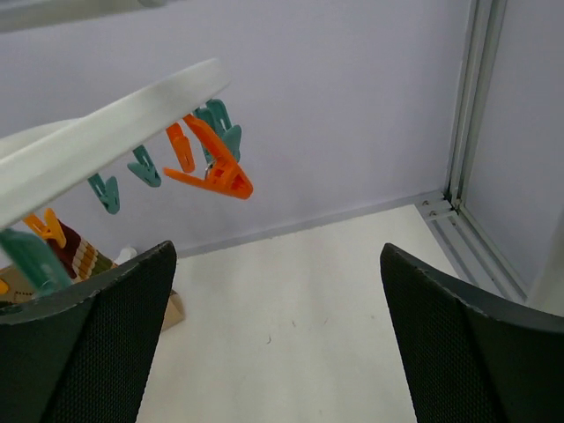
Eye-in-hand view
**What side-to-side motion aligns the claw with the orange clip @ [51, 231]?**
266 mm to the left

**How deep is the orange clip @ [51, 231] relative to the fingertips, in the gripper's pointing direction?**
Approximately 152 mm

